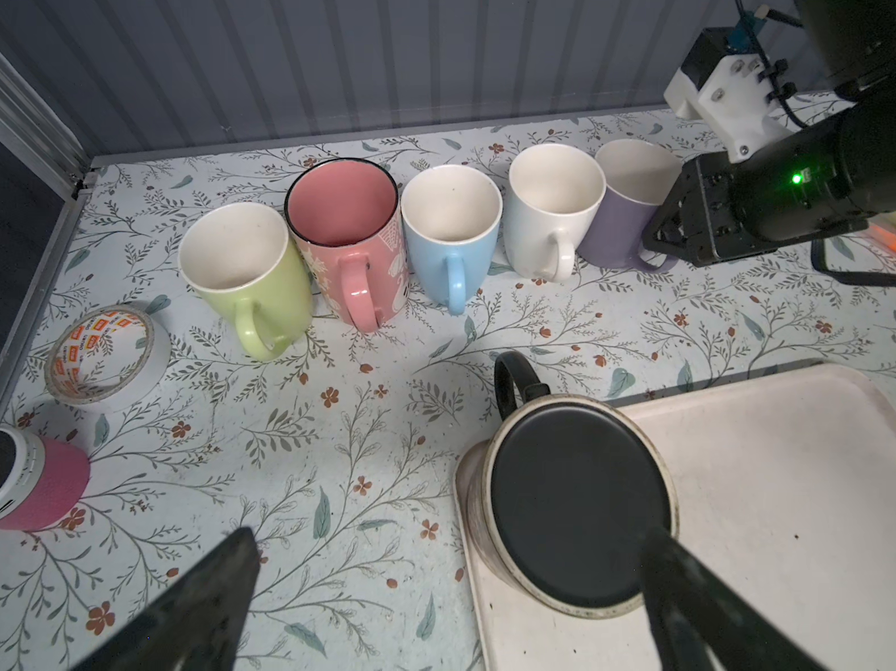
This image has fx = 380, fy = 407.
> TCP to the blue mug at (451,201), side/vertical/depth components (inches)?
0.4 right, then 1.2 up, then 11.9 forward
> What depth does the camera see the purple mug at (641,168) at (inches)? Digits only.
14.8
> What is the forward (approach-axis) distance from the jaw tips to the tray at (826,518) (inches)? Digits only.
5.4
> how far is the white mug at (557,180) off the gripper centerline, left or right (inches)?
4.3 right
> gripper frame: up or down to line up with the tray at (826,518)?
down
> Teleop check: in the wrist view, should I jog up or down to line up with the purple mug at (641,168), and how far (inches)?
2.1 up
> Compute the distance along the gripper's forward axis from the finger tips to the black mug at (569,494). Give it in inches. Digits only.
3.2
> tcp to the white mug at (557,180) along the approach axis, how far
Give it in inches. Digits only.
12.5
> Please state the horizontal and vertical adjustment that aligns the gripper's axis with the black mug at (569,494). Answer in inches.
2.6 right, then 2.9 down
